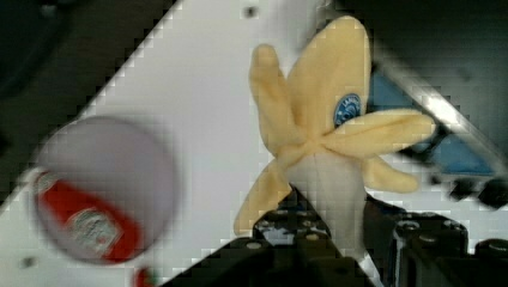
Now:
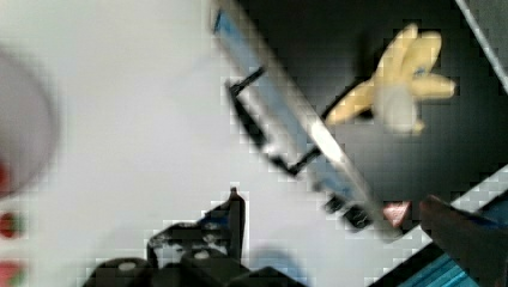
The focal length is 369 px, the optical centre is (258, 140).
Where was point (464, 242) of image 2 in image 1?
on the gripper
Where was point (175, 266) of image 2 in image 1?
on the gripper
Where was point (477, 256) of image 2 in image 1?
on the gripper
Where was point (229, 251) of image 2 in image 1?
on the gripper
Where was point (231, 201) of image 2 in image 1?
on the gripper
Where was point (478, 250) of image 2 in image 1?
on the gripper
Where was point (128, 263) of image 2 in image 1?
on the gripper
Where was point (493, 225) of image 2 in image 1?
on the gripper
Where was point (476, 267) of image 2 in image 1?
on the gripper
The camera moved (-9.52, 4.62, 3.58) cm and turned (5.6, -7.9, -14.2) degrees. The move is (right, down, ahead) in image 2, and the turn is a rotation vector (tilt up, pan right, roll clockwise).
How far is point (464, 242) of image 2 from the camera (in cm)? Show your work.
Same point in image 1: it moves with the camera, so can't triangulate
Depth by eye: about 13.4 cm
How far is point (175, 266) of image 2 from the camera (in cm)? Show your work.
Same point in image 1: it moves with the camera, so can't triangulate
Depth by eye: about 10.3 cm
